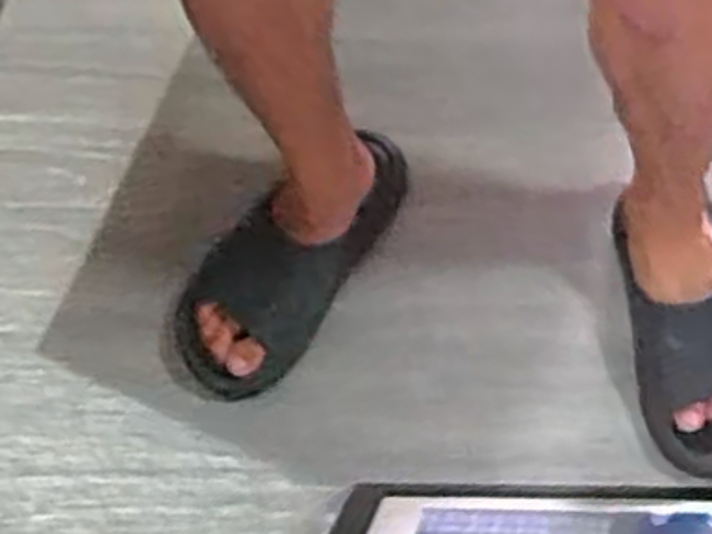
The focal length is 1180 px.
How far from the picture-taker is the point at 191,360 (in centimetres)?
98.0

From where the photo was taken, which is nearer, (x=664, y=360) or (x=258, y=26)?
(x=258, y=26)

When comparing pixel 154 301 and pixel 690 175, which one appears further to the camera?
pixel 154 301

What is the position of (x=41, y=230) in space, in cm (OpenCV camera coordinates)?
(-26.6, -2.8, 106.2)

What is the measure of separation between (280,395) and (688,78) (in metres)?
0.464

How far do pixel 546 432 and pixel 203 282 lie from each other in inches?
12.16

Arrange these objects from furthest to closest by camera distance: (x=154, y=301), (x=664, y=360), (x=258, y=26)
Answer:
(x=154, y=301), (x=664, y=360), (x=258, y=26)

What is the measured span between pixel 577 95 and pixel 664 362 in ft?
0.921

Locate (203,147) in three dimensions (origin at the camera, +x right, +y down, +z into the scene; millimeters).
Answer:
(-125, -98, 1031)

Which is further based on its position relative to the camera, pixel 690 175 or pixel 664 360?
pixel 664 360

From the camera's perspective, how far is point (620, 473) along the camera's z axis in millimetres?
903

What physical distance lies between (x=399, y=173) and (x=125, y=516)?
1.195 feet

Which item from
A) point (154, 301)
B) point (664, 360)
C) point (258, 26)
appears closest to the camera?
point (258, 26)

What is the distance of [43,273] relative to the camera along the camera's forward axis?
3.427ft

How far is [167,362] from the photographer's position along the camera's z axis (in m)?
1.000

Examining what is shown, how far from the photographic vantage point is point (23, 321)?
1026mm

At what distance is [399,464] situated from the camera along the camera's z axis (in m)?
0.937

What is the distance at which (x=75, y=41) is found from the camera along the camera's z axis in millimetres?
1109

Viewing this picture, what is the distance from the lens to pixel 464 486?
0.906 m

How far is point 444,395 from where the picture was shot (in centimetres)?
95.6

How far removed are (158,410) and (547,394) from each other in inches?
12.68

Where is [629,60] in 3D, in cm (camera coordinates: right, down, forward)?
(16.2, -12.0, 69.2)

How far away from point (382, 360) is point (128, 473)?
0.226 m
